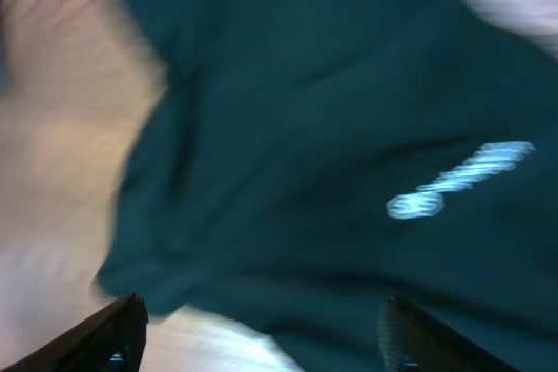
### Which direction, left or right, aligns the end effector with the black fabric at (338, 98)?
right

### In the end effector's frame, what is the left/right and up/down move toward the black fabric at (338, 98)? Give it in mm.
57 mm to the right, 26 mm up

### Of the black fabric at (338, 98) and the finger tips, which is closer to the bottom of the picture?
the finger tips

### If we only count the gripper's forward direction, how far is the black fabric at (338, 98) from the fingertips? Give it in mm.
approximately 192 mm

